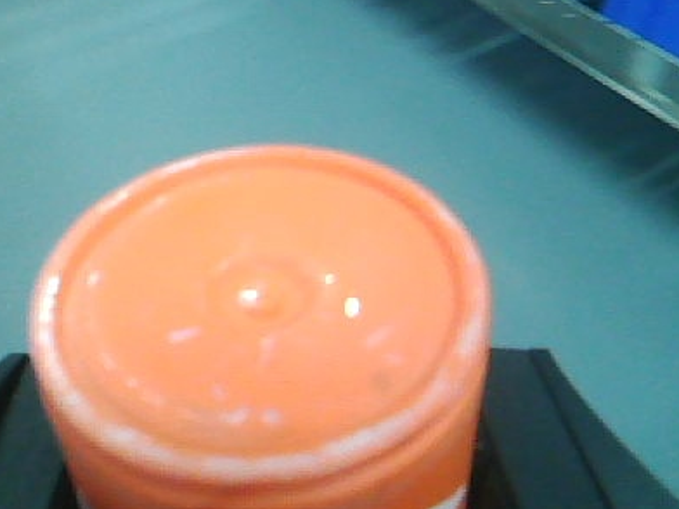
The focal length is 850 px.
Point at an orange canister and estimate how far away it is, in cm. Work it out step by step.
Location: (258, 307)
Opposite edges: (38, 380), (485, 380)
Size in the image = 485 - 38 = 447 px
True size ~ 4.8 cm
Distance = focal length * true size / size in the image = 850 * 4.8 / 447 = 9.1 cm
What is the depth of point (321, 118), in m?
1.88
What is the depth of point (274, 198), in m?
0.11
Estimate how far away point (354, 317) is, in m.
0.10
